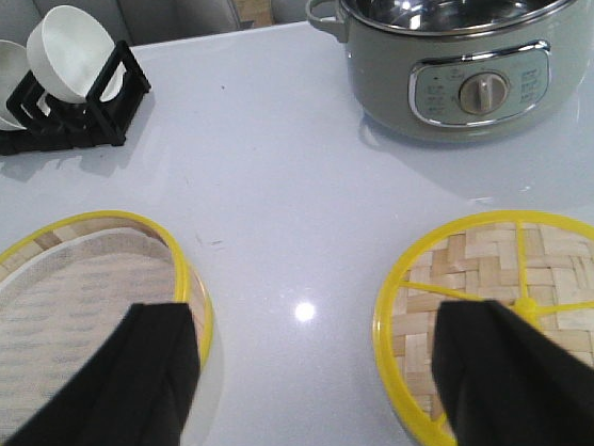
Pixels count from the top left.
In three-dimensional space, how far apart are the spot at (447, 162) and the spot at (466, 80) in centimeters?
10.5 cm.
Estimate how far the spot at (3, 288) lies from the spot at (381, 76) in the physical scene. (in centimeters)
40.6 cm.
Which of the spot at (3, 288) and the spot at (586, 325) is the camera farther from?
The spot at (3, 288).
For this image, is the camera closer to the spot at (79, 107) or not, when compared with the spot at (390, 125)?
No.
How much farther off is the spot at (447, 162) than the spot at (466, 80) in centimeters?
8.5 cm.
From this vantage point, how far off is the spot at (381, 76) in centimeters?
49.4 cm.
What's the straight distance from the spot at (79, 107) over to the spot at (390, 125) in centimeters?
41.7 cm.
